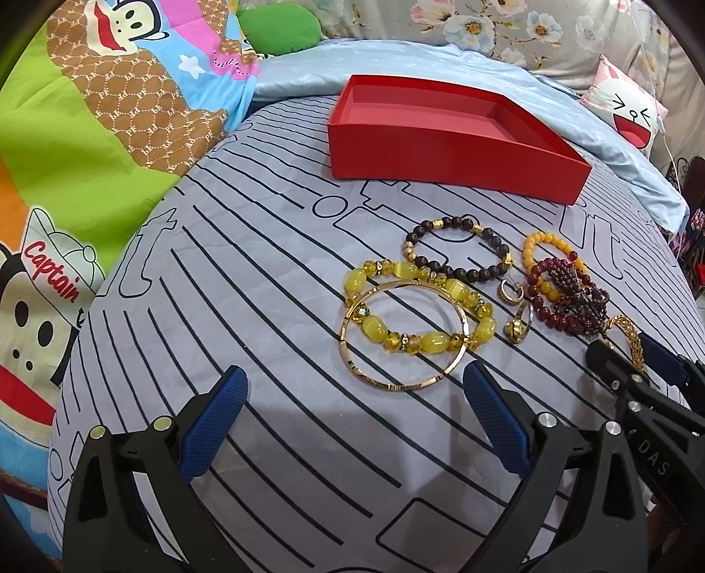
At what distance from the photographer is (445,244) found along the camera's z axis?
170 millimetres

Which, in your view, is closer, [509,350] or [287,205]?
[509,350]

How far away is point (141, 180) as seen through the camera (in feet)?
0.740

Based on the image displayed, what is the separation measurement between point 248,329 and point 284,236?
0.069m

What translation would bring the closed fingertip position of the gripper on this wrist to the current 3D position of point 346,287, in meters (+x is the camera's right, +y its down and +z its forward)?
(-0.003, -0.034, 0.017)

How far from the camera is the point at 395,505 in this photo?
0.085 metres

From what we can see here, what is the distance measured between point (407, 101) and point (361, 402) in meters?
0.409

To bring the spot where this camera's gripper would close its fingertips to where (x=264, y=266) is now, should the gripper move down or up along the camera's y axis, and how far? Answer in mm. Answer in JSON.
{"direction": "up", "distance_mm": 47}

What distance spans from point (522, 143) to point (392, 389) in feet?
1.158

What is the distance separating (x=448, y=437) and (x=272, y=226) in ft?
0.549

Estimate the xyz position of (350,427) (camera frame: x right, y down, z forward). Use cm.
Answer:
(-0.1, 6.2, 10.7)

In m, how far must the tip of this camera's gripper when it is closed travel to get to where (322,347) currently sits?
0.015

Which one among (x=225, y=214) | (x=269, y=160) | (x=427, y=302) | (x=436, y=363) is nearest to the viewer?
(x=436, y=363)

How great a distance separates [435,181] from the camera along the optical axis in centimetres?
20.8

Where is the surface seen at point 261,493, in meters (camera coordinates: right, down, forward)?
(-0.040, 0.090, 0.088)

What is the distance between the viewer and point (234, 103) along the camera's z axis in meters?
0.329

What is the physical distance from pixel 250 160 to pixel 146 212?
12.8cm

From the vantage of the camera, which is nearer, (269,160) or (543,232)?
(543,232)

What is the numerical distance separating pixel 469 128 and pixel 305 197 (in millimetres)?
259

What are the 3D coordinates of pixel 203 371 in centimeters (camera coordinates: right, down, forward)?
(-7.7, 4.4, 12.1)

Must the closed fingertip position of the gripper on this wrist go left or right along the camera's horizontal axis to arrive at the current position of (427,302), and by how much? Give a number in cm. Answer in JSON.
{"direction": "right", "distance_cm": 4.2}

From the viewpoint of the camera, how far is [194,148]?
0.271m

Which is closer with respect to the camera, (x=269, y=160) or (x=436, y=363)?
(x=436, y=363)

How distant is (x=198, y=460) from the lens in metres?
0.062

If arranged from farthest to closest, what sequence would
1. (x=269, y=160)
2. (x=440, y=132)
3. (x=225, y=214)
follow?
(x=269, y=160) → (x=225, y=214) → (x=440, y=132)

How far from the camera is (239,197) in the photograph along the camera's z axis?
20.5 centimetres

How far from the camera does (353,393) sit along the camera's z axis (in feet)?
0.383
